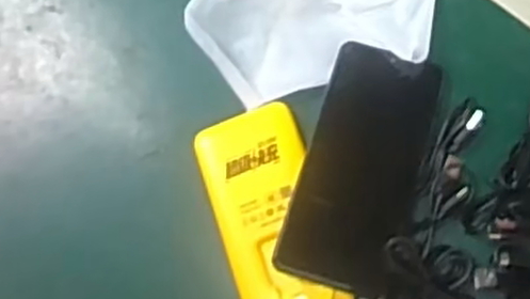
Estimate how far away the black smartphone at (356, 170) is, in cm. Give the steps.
Opposite edges: (400, 57), (326, 285)
Physical size parallel to the image plane ≈ 15.7 cm
Apparent size = √((400 − 326)² + (285 − 57)²) = 240 px
Focal length ≈ 770 px
Distance from the camera = focal length × physical size / apparent size = 770 × 15.7 / 240 = 50.4 cm
